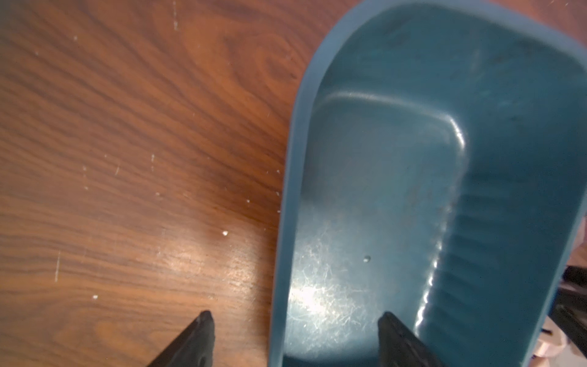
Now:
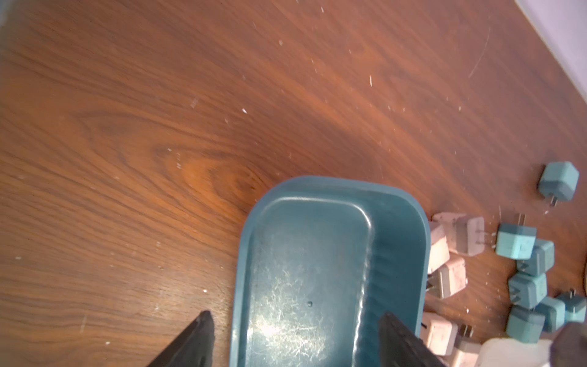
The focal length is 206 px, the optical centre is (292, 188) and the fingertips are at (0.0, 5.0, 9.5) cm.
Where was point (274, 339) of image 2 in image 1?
[317, 302]
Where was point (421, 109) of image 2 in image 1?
out of view
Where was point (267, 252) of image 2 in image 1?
[313, 182]
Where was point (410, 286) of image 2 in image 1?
[538, 236]
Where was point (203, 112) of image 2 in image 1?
out of view
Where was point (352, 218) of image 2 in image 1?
[434, 138]
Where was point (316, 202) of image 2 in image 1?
[385, 104]
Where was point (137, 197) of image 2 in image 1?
[113, 77]
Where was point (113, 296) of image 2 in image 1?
[95, 233]
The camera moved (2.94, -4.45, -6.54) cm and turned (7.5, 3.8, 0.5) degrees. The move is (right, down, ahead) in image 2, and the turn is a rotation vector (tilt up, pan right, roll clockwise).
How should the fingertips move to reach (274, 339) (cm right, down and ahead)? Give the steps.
In image 1: (317, 302)
Lens distortion: small
With the camera's turn undone = (317, 302) rotated by (-7.5, -3.8, -0.5) degrees = (306, 339)
Shift in x = 306 - 274 = 32 px
Pixels from centre = 306 - 292 = 14 px
Depth = (focal length × move right - pixels from centre × move ahead) / shift = (206 × 2.94 - 14 × (-6.54)) / 32 = (605.64 - (-91.56)) / 32 = 697.2 / 32 = 21.8 cm
Right of the camera ≈ -2.0 cm
Down from the camera ≈ 14.9 cm
From the fingertips = (right, down, depth) - fingertips = (-2.0, 14.9, 21.8) - (0.0, 5.0, 9.5) = (-2.0, 9.9, 12.3) cm
Between the fingers? no
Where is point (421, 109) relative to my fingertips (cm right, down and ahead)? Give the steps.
In image 1: out of view, so can't triangulate
Depth ≈ 25.5 cm
Right of the camera ≈ 16.0 cm
Down from the camera ≈ -9.3 cm
From the fingertips = (right, down, depth) - fingertips = (16.0, -9.3, 25.5) - (0.0, 5.0, 9.5) = (16.0, -14.3, 16.0) cm
Between the fingers? no
